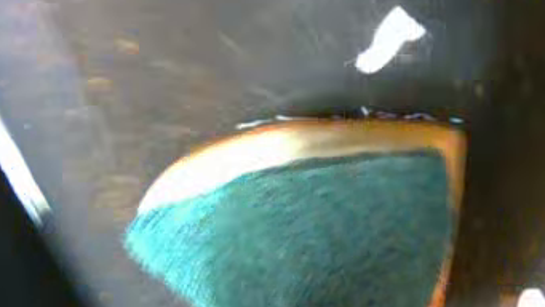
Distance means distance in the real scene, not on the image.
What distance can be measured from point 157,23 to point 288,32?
0.025 metres

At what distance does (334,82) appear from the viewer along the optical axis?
9.0 cm

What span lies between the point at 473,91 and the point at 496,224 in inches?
0.97

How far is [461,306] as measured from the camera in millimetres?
96

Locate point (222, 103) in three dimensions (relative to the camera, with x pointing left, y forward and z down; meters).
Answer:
(0.009, 0.098, -0.009)

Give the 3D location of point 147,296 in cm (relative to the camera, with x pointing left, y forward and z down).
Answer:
(2.8, 12.0, 3.3)

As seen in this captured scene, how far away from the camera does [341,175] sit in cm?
7.3

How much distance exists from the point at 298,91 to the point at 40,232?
0.068 meters

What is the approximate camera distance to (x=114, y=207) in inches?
4.52

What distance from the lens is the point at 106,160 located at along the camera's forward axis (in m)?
0.111

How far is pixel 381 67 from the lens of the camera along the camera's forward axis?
0.285 feet

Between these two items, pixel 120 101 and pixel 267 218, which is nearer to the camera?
pixel 267 218

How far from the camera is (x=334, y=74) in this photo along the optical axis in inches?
3.53

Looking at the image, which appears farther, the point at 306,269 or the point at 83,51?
the point at 83,51

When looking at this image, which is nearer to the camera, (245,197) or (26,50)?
(245,197)

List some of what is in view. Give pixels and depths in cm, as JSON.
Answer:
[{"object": "sponge", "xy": [312, 263], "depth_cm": 7.2}]

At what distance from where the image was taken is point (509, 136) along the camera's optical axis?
3.28 inches
